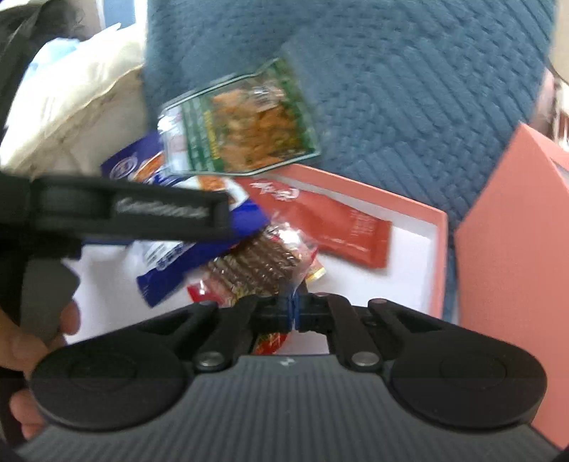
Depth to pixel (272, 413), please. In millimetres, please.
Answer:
I'd estimate 41 mm.
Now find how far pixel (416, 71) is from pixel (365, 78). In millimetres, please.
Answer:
Estimated: 42 mm.
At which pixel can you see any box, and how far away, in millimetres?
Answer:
(439, 256), 195 mm
